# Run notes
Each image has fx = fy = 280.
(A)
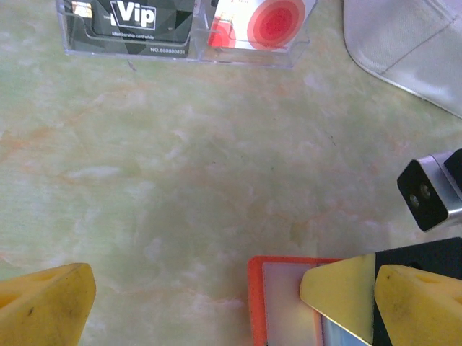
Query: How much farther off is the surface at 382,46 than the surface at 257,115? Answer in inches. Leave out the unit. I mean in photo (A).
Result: 2.0
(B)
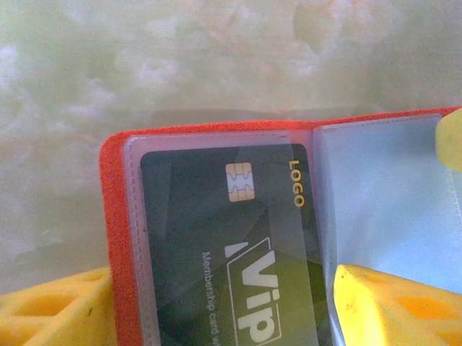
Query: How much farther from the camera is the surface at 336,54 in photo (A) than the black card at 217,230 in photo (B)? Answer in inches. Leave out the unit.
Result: 9.3
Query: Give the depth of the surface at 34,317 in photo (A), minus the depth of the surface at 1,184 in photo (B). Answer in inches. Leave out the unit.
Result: -0.9
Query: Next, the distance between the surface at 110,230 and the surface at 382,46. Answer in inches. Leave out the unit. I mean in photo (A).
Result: 12.4
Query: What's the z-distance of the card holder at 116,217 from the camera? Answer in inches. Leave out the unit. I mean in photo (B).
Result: 2.9
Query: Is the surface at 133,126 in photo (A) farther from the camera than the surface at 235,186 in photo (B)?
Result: Yes
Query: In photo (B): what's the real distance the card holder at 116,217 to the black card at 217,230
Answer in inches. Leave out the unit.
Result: 1.1
